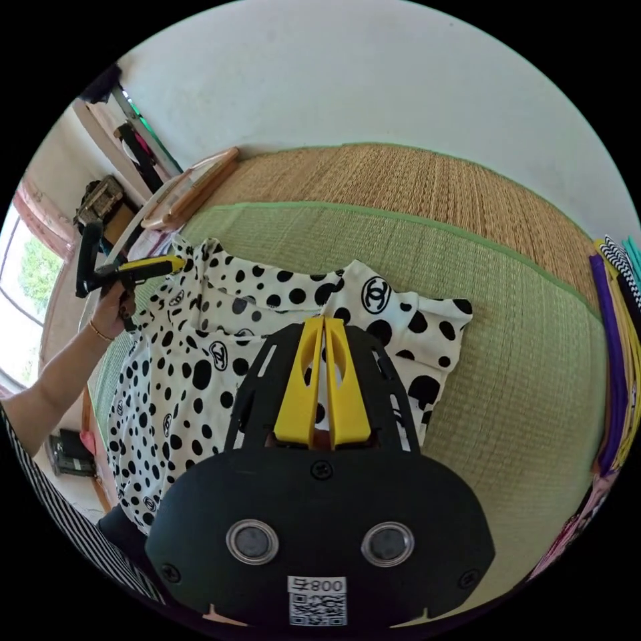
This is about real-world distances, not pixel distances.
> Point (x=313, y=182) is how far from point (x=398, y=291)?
10.9 in
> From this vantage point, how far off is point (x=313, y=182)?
11.5 in
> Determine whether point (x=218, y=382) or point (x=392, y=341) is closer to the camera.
point (x=392, y=341)
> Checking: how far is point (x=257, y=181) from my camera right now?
14.0 in
